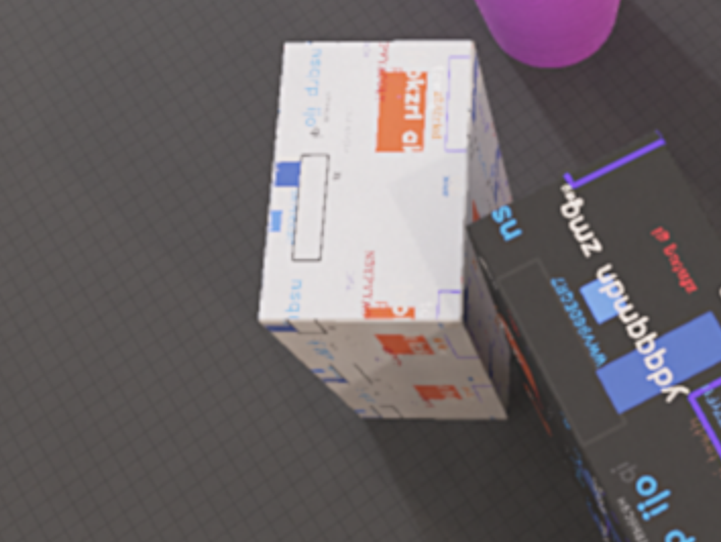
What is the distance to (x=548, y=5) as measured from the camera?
1.698ft

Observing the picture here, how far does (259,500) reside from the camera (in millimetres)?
563

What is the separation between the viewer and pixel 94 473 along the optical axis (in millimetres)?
580

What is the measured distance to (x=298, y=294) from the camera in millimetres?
407

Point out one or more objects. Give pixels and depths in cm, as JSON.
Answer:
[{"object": "box", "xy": [711, 467], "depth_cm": 33.7}]
